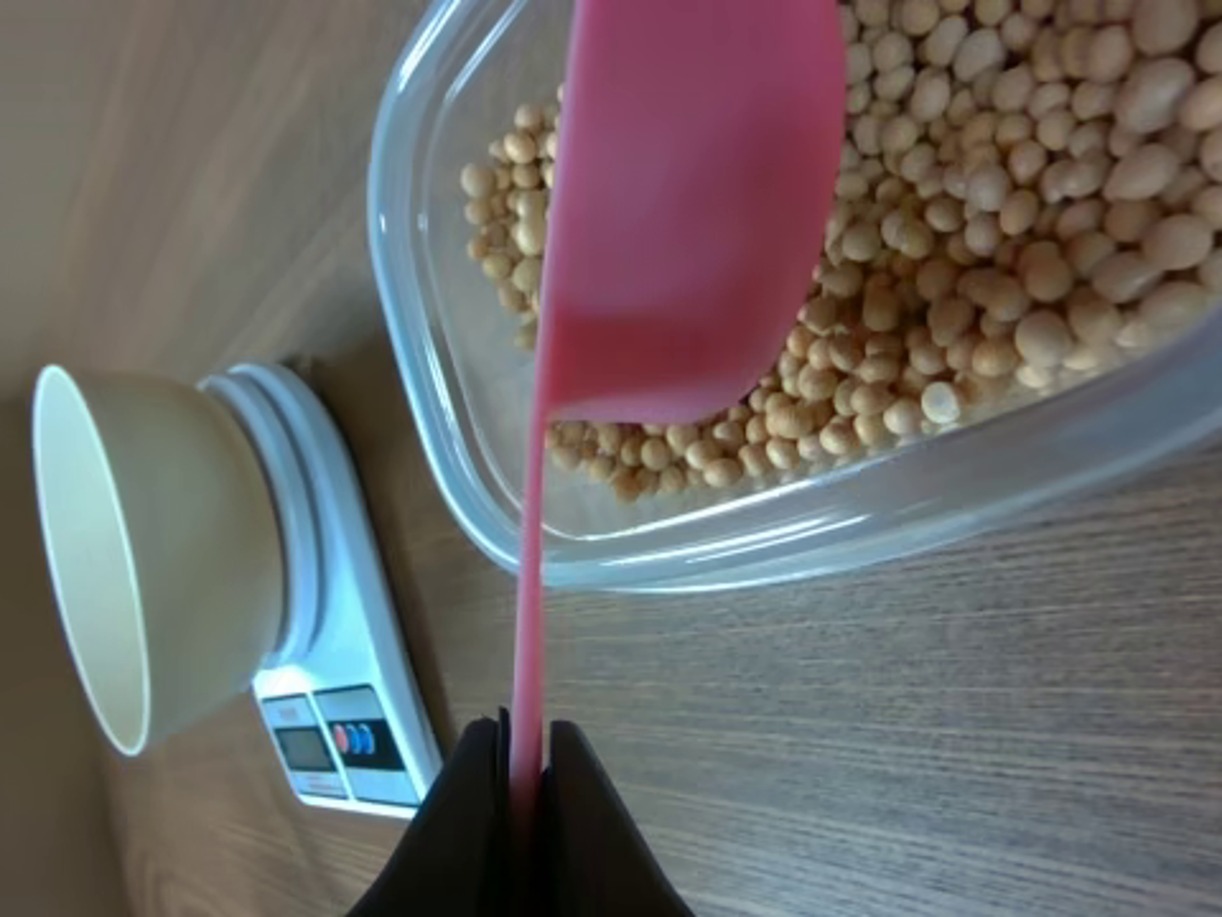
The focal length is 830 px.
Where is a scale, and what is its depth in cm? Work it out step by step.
Location: (334, 686)
Endpoints: (239, 368), (374, 814)
Apparent span = √((374 - 239)² + (814 - 368)²) = 466 px
True span ≈ 21.1 cm
Depth = focal length × true span / apparent span = 830 × 21.1 / 466 = 37.6 cm
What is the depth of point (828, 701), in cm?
20.0
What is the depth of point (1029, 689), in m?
0.16
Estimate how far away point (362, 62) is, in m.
0.31
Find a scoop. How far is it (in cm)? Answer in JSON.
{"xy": [701, 128], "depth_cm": 10.5}
